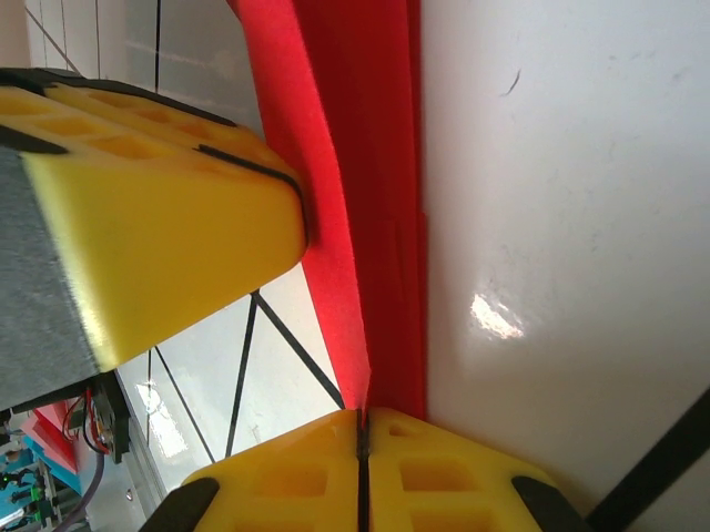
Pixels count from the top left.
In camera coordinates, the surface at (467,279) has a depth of 7.5 cm.
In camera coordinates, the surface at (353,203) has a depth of 7.7 cm.
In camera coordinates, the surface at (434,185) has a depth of 7.7 cm.
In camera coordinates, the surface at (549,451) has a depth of 6.8 cm.
